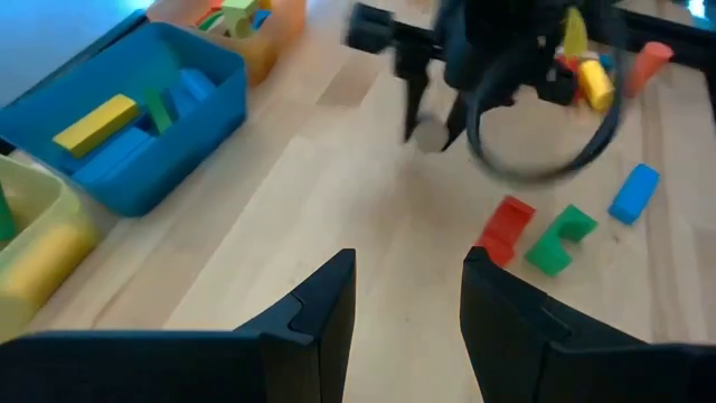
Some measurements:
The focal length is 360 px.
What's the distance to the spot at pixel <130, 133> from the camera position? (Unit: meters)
Its depth is about 0.358 m.
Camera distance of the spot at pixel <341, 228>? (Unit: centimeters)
About 33.7 cm from the camera.
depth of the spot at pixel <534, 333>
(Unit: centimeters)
That's 6.1 cm.
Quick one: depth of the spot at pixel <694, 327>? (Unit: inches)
12.2 in from the camera.
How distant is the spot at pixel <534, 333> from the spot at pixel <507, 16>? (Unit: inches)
Around 8.7 in, point to point.
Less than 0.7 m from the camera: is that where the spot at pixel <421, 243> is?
Yes
